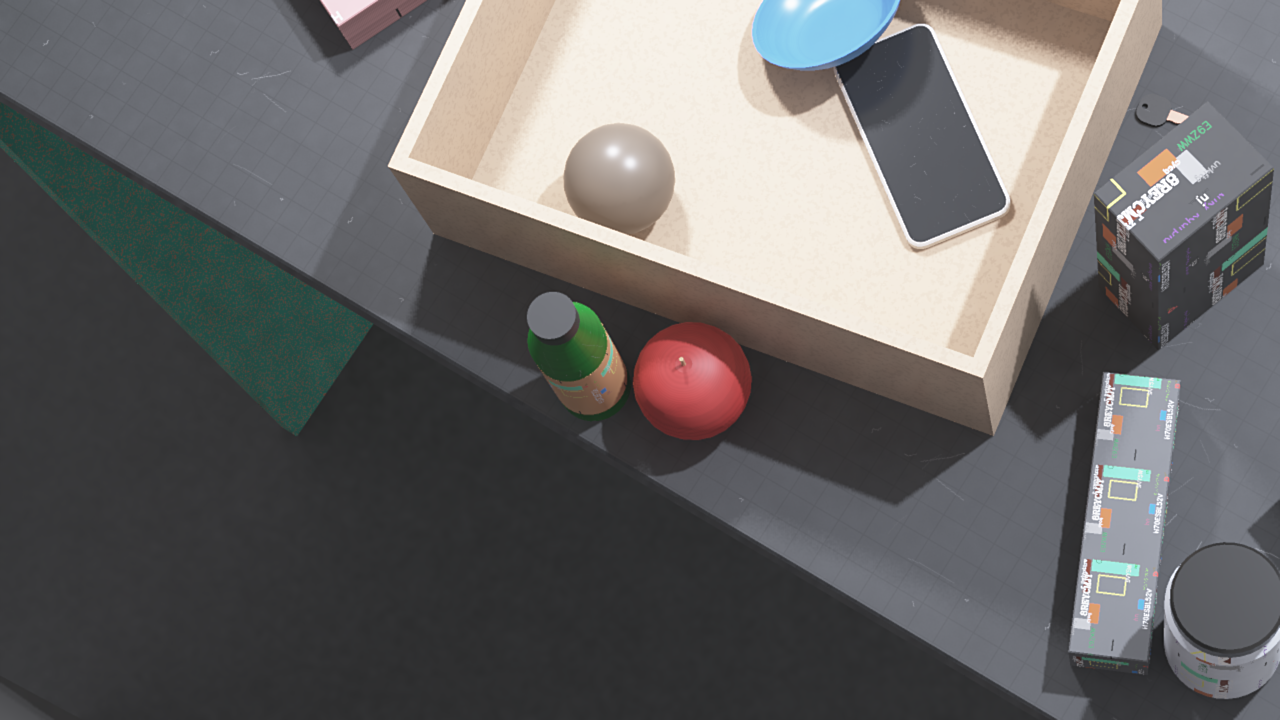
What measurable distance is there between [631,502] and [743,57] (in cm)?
93.8

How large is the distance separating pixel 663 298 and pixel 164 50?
424 millimetres

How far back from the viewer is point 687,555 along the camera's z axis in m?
2.723

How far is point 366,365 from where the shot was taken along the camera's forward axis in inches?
111.92

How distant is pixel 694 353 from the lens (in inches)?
68.92

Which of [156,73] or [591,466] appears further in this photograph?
[591,466]

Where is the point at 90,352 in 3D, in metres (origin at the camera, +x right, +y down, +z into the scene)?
(-0.567, -0.008, 2.900)

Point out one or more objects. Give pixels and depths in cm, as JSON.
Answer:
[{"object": "box", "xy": [1124, 523], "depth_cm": 170.0}, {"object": "phone", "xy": [922, 137], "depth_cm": 183.1}]

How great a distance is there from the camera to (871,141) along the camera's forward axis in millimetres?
1836

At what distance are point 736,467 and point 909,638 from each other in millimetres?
155

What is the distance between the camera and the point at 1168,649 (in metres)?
1.671

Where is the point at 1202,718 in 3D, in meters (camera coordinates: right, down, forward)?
(0.339, 0.216, 1.694)

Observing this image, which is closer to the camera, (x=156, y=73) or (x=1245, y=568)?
(x=1245, y=568)

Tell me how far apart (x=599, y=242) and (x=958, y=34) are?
11.95 inches

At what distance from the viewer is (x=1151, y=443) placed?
171.3 cm

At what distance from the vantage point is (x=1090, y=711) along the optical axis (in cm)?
170.7

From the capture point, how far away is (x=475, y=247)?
1.869 m
